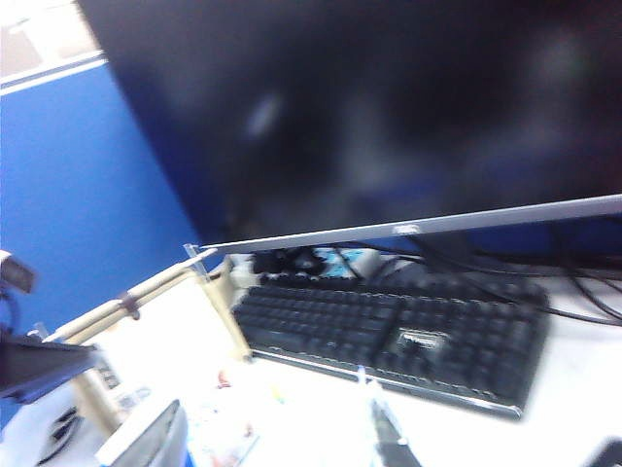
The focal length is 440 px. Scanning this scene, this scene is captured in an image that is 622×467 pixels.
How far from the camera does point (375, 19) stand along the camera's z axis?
1.223 feet

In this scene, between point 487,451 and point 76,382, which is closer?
point 487,451

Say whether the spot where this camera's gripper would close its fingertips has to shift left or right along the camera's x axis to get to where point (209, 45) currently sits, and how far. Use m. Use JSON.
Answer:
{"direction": "left", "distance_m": 0.101}

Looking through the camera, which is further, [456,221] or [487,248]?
[487,248]

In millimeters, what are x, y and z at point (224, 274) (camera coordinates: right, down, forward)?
(-163, 75, 776)

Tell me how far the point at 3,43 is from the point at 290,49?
353.5 centimetres

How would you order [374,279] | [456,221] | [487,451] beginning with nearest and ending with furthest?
1. [487,451]
2. [456,221]
3. [374,279]

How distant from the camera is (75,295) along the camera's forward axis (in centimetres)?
71.7

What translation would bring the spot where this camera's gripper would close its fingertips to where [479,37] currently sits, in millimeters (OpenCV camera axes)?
(136, -189, 251)

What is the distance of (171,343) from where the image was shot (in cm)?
56.4

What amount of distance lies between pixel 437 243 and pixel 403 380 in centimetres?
19.1

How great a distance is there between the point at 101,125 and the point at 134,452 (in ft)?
2.574

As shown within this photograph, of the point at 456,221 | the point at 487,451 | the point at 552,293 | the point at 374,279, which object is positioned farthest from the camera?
the point at 374,279

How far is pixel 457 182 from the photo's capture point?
417 millimetres

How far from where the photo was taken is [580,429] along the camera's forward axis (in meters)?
0.356

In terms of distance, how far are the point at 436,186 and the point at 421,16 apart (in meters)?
0.151

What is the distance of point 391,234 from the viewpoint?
47.8 cm

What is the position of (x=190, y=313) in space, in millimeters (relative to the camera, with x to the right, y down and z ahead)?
(-165, 106, 576)

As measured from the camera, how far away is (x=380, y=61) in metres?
0.389

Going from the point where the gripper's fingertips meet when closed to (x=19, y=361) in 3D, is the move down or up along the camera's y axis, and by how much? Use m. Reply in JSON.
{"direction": "down", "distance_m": 0.066}

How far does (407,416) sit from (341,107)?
12.01 inches

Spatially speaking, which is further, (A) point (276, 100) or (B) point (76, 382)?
(B) point (76, 382)

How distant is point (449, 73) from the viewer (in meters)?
0.370

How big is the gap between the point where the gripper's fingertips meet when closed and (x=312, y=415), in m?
0.409

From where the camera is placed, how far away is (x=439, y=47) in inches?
14.29

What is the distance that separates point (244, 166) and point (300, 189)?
7.5 cm

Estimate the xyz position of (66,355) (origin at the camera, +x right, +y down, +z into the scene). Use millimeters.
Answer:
(-209, 103, 371)
